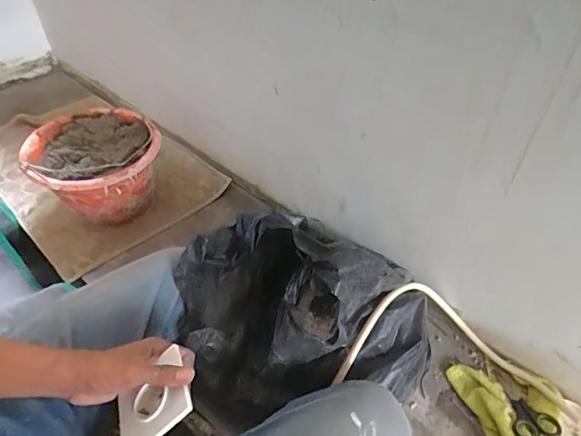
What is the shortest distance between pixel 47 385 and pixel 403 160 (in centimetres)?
51.0

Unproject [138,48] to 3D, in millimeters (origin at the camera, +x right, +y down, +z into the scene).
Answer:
(-370, -417, 1076)

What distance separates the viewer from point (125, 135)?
87.1 centimetres

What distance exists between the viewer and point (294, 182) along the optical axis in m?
0.878

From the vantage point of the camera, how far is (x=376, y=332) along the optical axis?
602mm

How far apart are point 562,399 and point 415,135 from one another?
444 mm

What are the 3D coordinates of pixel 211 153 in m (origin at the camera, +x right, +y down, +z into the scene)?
(-0.191, -0.158, 1.055)

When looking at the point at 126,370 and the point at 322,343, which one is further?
the point at 322,343

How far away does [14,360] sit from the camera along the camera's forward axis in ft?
1.425

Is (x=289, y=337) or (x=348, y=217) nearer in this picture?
(x=289, y=337)

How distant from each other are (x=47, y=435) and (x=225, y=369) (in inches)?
8.03

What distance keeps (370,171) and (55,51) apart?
1.063 m

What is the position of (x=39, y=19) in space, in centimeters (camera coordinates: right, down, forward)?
(-68.4, -54.1, 121.7)

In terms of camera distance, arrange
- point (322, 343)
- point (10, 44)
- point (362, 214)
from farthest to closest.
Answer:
point (10, 44) → point (362, 214) → point (322, 343)

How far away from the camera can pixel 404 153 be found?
600mm

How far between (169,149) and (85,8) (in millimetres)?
443

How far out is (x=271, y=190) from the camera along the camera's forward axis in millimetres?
969

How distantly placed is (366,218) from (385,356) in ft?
0.888

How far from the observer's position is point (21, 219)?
2.951 ft

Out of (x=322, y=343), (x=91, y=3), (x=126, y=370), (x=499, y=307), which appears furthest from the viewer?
(x=91, y=3)

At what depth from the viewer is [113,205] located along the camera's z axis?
2.685 ft

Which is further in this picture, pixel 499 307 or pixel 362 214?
pixel 362 214

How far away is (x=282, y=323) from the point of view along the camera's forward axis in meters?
0.532
